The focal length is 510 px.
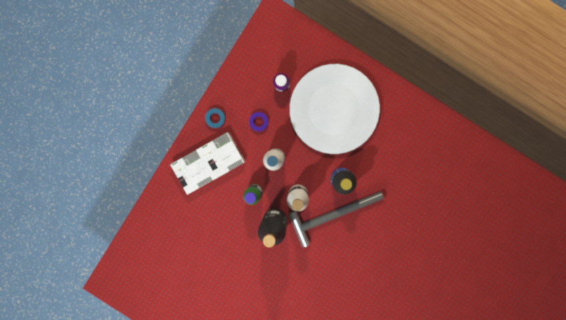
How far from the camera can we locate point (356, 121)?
154.3 centimetres

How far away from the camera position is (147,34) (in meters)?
2.465

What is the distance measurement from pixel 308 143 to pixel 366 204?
250mm

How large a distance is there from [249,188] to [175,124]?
1.132 meters

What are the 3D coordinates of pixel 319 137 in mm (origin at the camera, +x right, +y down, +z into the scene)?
(110, -67, 1544)

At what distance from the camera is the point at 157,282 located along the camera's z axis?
159.6 centimetres

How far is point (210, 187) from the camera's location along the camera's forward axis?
157.4cm

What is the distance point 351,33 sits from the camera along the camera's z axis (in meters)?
2.076

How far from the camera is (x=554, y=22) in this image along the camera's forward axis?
999 millimetres

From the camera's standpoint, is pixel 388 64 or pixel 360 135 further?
pixel 388 64

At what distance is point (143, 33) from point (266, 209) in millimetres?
1327

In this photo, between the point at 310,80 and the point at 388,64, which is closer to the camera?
the point at 310,80

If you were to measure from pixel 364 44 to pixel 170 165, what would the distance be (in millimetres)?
1018

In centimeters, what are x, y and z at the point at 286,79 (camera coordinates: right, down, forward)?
(0.8, -22.7, 144.7)

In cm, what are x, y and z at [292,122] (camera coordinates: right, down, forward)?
(2.9, -11.3, 153.1)

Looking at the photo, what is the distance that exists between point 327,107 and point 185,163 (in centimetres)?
45.8

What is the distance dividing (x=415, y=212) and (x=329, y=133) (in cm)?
35.4

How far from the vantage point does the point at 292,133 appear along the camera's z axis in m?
1.556

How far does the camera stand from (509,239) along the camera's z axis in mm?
1550

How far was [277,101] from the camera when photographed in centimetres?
155.3
